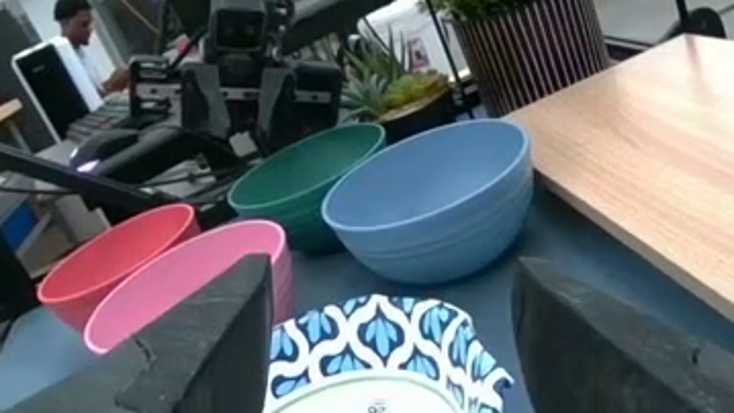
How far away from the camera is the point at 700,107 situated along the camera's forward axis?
1.416 feet

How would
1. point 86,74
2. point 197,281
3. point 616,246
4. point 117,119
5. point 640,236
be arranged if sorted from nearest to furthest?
point 640,236 → point 616,246 → point 197,281 → point 117,119 → point 86,74

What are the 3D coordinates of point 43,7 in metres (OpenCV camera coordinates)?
(-1.771, -1.091, 3.448)

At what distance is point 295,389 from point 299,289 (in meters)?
0.131

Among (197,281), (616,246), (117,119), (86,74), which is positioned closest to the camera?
(616,246)

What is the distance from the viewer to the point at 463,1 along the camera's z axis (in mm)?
623

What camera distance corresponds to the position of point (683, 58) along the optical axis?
0.519m

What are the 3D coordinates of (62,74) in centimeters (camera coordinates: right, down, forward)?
(-88.3, -38.2, 183.9)

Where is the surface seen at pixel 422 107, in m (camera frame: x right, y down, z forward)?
(0.055, -0.103, 0.682)

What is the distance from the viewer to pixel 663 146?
40.2cm

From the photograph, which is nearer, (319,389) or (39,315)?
(319,389)

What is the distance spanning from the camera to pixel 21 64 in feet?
6.005

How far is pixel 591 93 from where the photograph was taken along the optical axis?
52.6cm

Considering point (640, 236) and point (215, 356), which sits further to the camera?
point (640, 236)

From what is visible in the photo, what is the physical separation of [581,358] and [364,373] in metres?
0.308

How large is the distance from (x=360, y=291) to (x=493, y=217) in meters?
0.115

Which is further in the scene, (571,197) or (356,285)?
(356,285)

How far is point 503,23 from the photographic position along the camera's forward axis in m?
0.623

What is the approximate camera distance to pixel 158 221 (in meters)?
0.639

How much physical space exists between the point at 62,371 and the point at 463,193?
0.390 meters

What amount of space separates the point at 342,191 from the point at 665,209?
23.7cm

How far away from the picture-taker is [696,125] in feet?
1.343

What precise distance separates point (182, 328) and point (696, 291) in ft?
0.904
